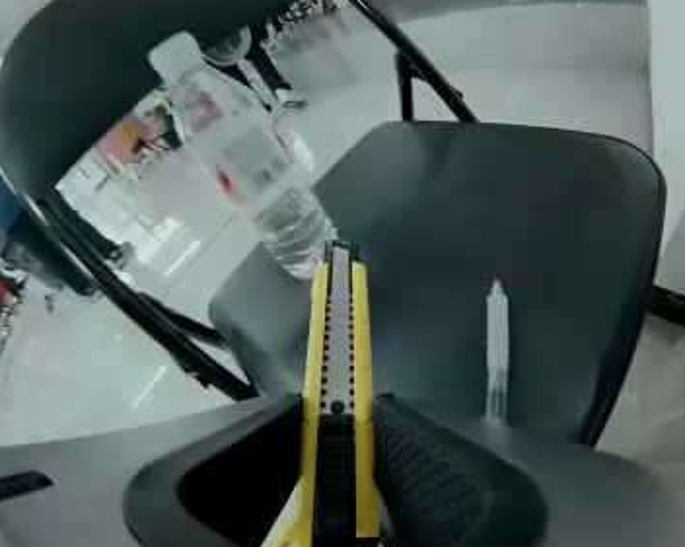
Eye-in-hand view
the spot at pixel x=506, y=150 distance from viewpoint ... 0.280 m
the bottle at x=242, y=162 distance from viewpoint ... 0.193 m
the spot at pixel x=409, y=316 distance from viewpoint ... 0.230 m
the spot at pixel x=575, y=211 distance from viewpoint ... 0.207 m
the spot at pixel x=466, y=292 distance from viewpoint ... 0.219 m
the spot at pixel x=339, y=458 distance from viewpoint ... 0.103 m
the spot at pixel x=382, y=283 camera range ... 0.259 m
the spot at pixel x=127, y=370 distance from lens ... 1.193 m
